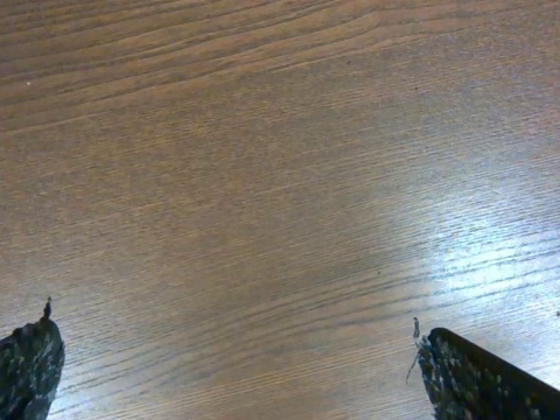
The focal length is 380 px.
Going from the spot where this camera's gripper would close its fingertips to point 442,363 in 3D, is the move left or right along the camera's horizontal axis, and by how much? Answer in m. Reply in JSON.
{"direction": "right", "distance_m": 0.046}

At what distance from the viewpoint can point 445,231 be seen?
0.237m

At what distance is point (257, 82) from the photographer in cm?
19.5

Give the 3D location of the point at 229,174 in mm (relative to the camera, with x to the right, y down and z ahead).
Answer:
(-28, -19, 205)

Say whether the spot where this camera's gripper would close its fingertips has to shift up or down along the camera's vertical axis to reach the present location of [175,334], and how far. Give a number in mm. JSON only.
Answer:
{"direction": "down", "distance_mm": 41}

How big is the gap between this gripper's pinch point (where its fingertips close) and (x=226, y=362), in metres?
0.157

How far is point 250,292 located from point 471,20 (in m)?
0.191

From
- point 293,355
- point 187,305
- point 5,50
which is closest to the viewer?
point 5,50

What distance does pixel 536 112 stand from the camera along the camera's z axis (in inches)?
8.90

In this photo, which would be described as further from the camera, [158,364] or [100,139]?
[158,364]

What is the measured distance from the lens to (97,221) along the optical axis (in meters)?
0.199

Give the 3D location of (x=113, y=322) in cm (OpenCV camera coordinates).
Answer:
(-9.8, 6.7, 21.6)

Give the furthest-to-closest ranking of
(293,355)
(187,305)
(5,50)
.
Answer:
(293,355) > (187,305) > (5,50)

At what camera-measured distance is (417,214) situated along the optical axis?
23.1 centimetres

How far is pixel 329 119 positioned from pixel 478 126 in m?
0.087

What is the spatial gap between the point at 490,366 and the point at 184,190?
0.533 feet

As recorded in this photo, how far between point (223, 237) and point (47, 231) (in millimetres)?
96

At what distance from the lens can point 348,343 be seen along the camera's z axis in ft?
0.812

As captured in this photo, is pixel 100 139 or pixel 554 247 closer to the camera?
pixel 100 139

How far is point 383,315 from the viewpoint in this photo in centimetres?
24.6

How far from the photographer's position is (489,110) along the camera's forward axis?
0.725 feet

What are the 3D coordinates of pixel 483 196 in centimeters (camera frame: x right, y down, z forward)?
(12.1, -0.8, 23.5)

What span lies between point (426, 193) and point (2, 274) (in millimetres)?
245

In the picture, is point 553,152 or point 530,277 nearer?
point 553,152

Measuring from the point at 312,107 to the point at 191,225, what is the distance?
92 mm

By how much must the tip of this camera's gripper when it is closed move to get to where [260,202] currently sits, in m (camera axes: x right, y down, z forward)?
(-0.003, -0.038, 0.118)

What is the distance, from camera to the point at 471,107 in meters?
0.219
